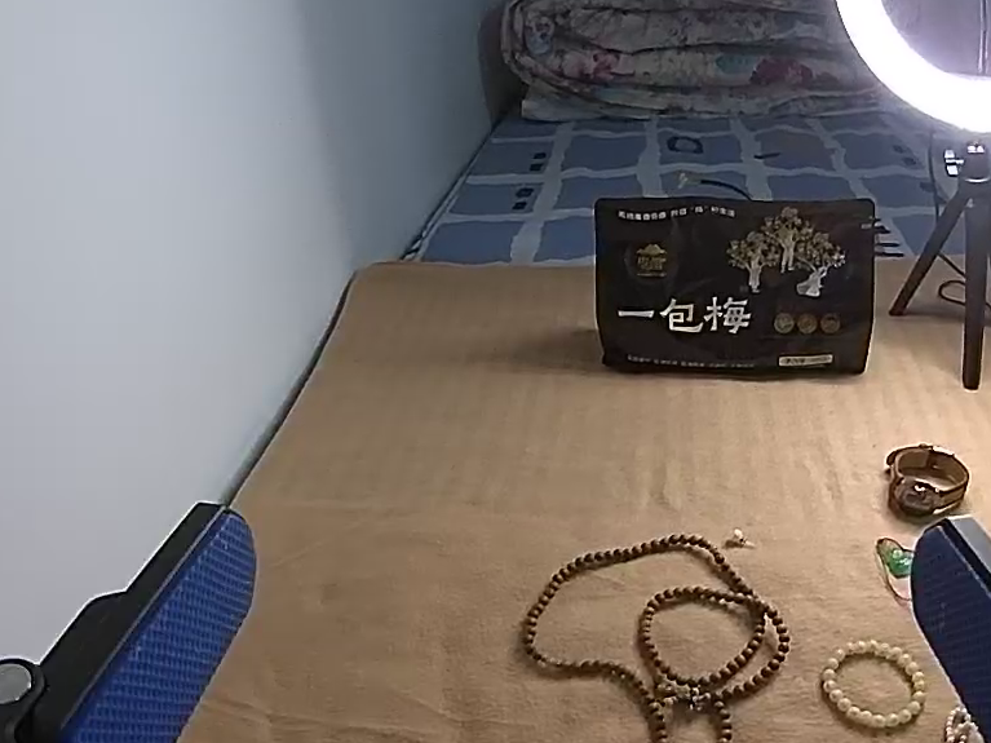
Locate a tan blanket with one point. (Use "null" if it's out of view.) Answer: (446, 482)
Is a tripod visible? Answer: Yep.
Is a folded quilt in the frame? Answer: Yep.
In this picture, how far from the camera is the watch, in millimetres? No need to be exact. (Use "null" if it's out of view.) Answer: 534
